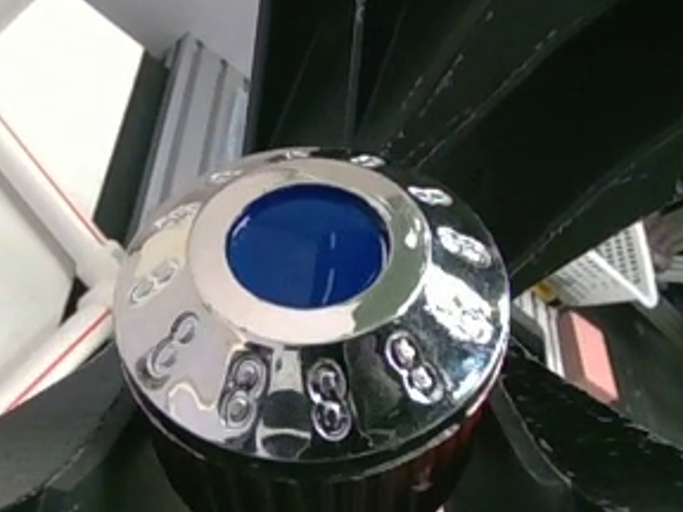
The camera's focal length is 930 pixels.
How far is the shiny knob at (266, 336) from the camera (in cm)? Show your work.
True span ≈ 3.9 cm
Opposite edges: (118, 277), (473, 419)
Span in the image = √((473 − 118)² + (419 − 277)²) = 382 px
Depth = focal length × true span / span in the image = 930 × 3.9 / 382 = 9.5 cm
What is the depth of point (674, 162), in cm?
16.9
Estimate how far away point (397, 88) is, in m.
0.160
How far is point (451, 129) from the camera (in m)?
0.150
